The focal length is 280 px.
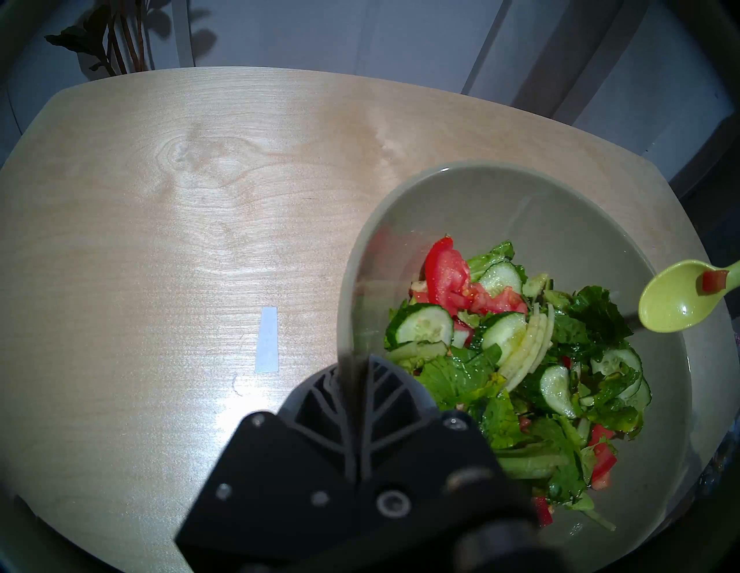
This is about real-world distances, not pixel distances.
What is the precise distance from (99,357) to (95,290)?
52 mm

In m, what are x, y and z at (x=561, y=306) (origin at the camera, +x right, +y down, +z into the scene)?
(0.119, 0.013, 0.160)

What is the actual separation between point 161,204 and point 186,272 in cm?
7.4

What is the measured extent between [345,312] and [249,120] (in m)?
0.286

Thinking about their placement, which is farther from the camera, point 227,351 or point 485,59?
point 485,59

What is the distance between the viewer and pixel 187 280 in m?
0.193

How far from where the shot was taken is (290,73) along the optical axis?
13.46 inches

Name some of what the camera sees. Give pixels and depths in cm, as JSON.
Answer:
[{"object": "salad", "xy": [516, 371], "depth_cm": 13.6}]

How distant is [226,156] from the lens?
0.253 m

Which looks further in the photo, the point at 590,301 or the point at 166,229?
the point at 166,229

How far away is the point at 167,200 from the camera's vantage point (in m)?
0.219

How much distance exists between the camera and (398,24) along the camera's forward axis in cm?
103.5

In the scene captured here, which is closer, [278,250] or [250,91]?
[278,250]

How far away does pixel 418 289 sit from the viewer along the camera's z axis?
161mm

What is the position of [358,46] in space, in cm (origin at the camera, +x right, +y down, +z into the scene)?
(-3.4, -110.4, 116.0)

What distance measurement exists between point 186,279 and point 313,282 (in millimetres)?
92

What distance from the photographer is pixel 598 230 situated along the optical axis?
160mm

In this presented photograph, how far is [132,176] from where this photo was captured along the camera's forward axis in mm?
222
